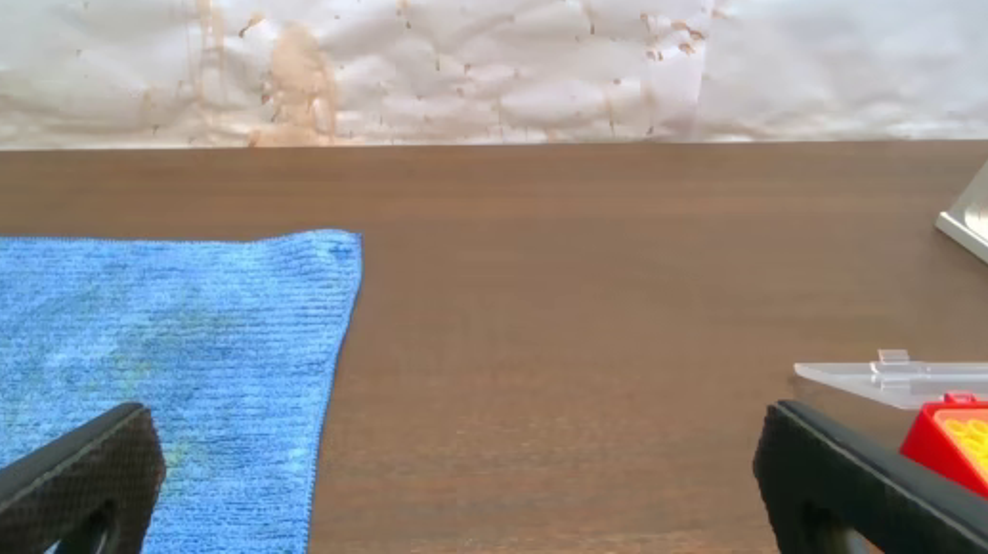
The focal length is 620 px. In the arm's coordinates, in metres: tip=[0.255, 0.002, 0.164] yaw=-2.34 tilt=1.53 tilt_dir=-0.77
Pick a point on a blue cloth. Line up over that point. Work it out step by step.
Blue cloth: at (56, 327)
Spot straight below the gripper: below the picture
Error right in the picture ≈ -0.246 m
Error up in the picture ≈ 0.208 m
Picture right, in the arm's axes = (cos(yaw), sin(yaw)) = (cos(-2.34), sin(-2.34)) = (-0.696, -0.718)
Picture up, in the arm's axes = (-sin(yaw), cos(yaw)) = (0.718, -0.696)
Move = error right · picture right + error up · picture up = -0.246 · (-0.696, -0.718) + 0.208 · (0.718, -0.696) = (0.321, 0.032) m
New position = tip + move = (0.255, 0.002) + (0.321, 0.032) = (0.576, 0.034) m
Distance to move = √(0.321² + 0.032²) = 0.323 m
Already lined up (within 0.02 m)? 0.323 ≥ 0.02, so no
